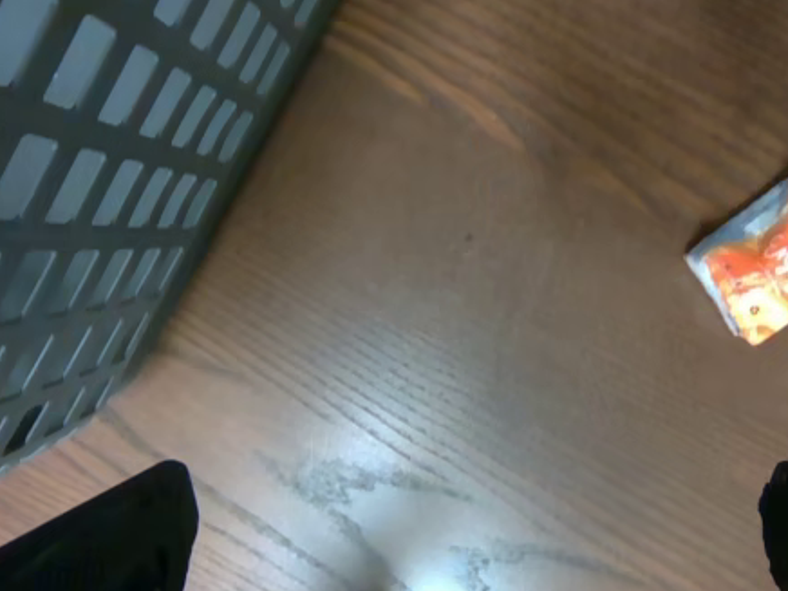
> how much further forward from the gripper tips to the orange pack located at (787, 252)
About 185mm.
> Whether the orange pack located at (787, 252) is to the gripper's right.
Yes.
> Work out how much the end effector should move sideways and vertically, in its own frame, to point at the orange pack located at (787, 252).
149mm right, 33mm down.
